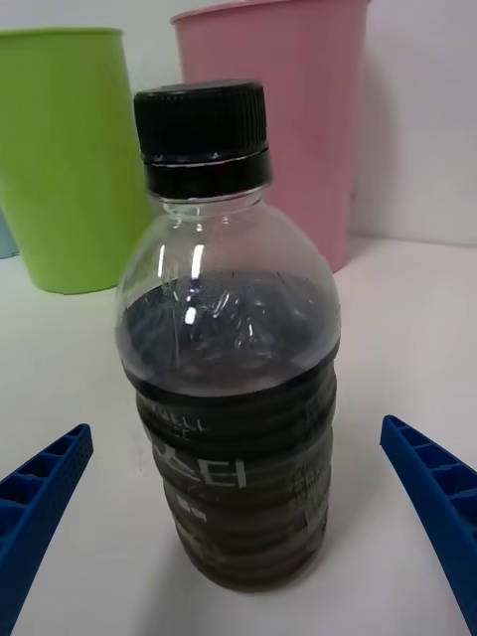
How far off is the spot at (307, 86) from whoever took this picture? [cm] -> 28.5 centimeters
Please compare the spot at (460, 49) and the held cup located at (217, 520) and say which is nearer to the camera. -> held cup not visible
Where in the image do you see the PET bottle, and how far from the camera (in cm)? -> (230, 348), 9.4 centimeters
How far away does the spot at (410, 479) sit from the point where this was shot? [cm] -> 11.5 centimeters
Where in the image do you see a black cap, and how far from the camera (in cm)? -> (203, 123), 8.0 centimeters
